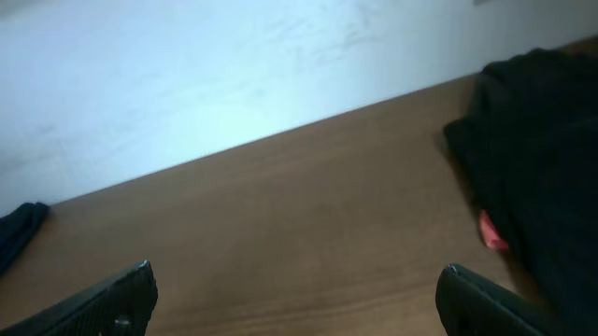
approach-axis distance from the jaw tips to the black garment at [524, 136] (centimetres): 29.3
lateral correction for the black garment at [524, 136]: right
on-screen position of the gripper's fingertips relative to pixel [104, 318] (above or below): above
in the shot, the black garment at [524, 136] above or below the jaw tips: above
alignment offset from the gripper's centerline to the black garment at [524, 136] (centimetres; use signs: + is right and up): (28.8, -5.2)
